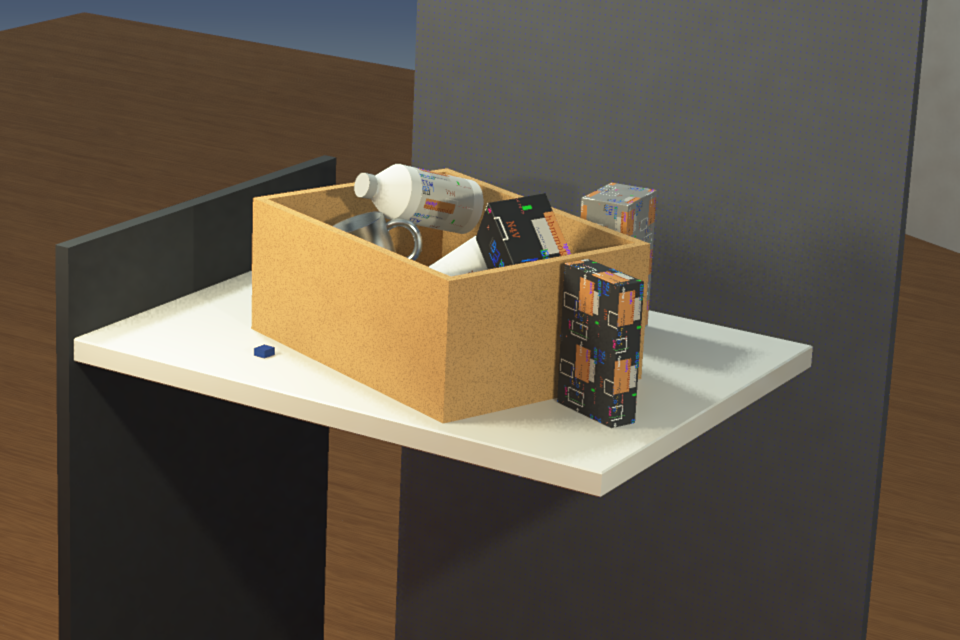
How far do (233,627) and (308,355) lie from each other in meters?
0.620

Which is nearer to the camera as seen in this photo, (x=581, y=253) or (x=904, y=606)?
(x=581, y=253)

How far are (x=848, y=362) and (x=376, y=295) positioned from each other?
810 mm

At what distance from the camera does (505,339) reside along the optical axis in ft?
9.751

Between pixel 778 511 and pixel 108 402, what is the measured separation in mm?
978

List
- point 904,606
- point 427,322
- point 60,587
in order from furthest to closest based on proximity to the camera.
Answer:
point 904,606 > point 60,587 > point 427,322

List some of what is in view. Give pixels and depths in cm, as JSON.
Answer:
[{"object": "bottle", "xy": [424, 197], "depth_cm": 318.0}]

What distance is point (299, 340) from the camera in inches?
124.44

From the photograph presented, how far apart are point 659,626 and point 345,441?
156.4 cm

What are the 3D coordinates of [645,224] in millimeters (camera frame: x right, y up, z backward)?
(208, 120, -3256)

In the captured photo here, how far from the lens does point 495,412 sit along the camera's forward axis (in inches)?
117.75

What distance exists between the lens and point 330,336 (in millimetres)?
3105

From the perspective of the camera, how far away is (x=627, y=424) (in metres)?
2.969

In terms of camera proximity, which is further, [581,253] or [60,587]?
[60,587]

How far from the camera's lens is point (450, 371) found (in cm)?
293.4

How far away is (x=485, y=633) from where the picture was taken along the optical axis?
396.1 centimetres

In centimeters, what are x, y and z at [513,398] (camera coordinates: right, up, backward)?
(3.9, -9.1, -300.5)

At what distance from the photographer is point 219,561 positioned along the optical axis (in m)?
3.553
